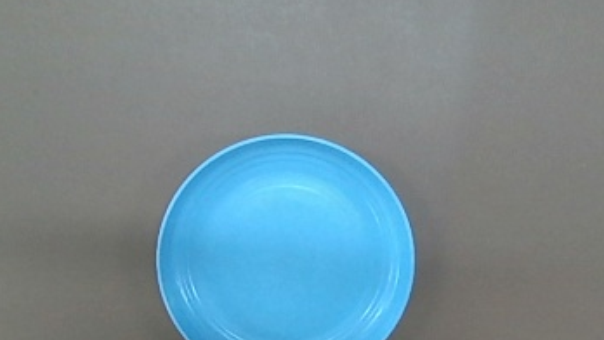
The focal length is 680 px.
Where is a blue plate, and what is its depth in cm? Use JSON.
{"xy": [283, 261], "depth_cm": 53.5}
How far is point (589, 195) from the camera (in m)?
0.540
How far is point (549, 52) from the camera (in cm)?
51.5
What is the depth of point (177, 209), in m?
0.509
